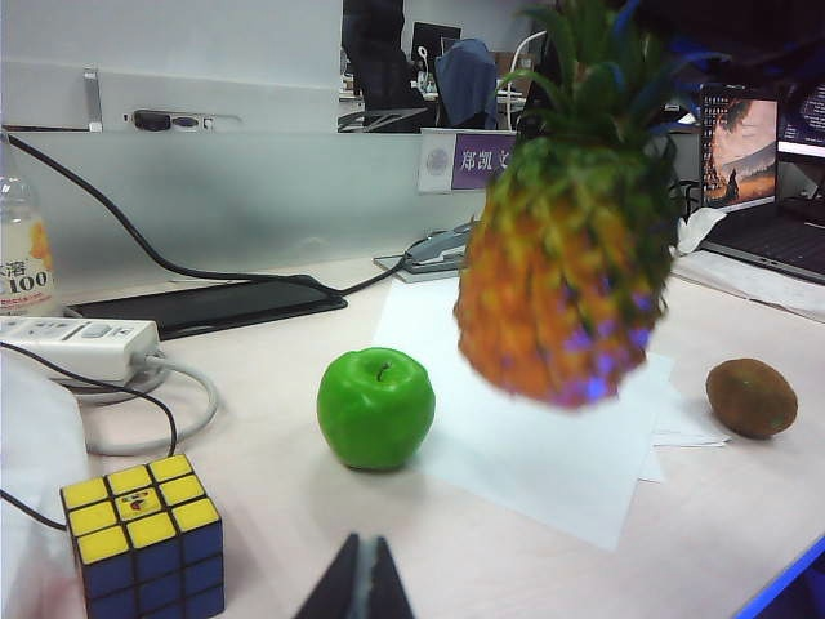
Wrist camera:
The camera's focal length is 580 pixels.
1. Tell me if the power strip seen at (x=101, y=348) is further right than the fingers. Format: JSON
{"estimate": false}
2. How far ahead of the fingertips is the power strip seen at (x=101, y=348), measured along the gripper's pointing direction, in cm? Format: JSON
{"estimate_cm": 29.7}
3. Estimate how far the pineapple seen at (x=560, y=306) sits to the left or right of the gripper tips. Report lengths in cm. Format: JSON Positive means left.
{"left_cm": -6.8}
4. Along the viewing direction, how far away is the pineapple seen at (x=560, y=306), in cm? Format: JSON
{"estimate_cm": 25.9}
